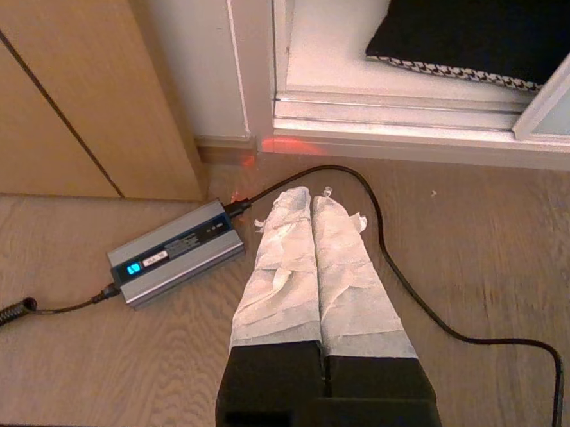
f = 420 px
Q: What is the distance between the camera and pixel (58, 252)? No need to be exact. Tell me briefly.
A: Somewhere near 79 centimeters.
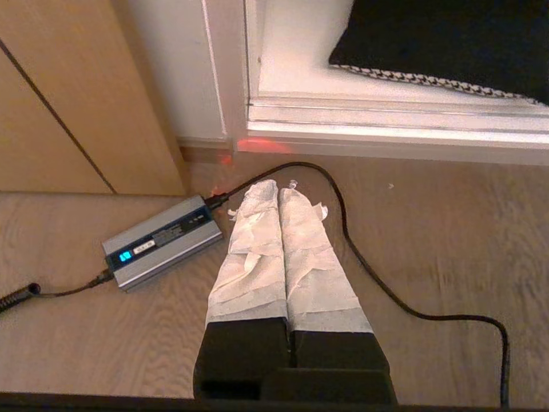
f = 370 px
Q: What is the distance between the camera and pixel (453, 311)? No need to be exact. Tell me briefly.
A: Somewhere near 74 centimeters.
